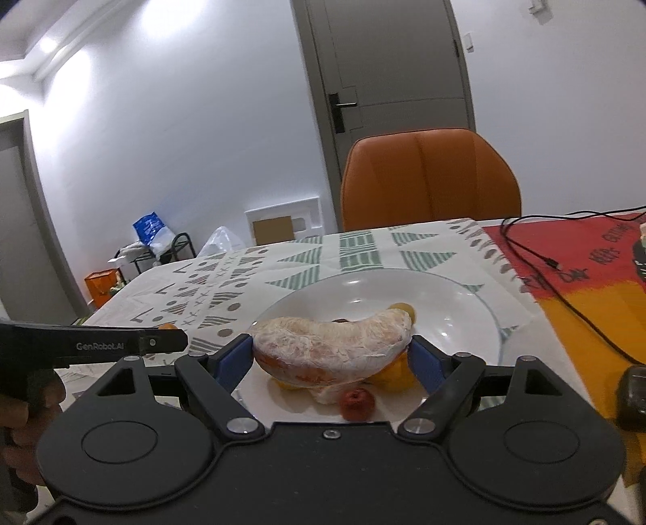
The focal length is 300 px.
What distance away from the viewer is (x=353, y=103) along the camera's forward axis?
1.472m

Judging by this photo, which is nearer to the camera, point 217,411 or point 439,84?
point 217,411

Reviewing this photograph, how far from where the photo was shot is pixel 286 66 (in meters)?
1.397

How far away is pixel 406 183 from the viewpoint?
0.733 meters

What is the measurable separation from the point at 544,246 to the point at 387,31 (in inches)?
60.98

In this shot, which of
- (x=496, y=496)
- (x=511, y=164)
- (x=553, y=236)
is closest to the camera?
(x=496, y=496)

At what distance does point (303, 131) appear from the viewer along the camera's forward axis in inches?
61.45

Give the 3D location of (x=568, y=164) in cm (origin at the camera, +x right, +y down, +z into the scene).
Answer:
(78.4, -33.9, 72.7)

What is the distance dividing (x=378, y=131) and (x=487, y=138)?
1.977 feet

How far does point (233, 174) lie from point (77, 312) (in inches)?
81.80

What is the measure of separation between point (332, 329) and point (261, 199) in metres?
1.729

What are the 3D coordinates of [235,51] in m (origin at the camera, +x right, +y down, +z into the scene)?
(-0.563, -1.246, 1.355)

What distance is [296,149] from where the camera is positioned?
1.610m

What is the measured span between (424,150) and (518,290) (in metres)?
0.586

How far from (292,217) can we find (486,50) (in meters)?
1.416

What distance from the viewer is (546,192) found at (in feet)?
3.011

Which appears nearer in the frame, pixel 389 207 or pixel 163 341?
pixel 163 341

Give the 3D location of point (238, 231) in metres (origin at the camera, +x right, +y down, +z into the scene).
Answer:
(-0.596, -0.223, 1.847)

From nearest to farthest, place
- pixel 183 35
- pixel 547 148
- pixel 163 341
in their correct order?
pixel 163 341
pixel 547 148
pixel 183 35

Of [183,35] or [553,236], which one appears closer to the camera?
[553,236]

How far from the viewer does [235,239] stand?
174.7 cm

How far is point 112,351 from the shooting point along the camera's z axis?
0.445 feet

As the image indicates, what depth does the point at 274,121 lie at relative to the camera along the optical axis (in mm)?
1545
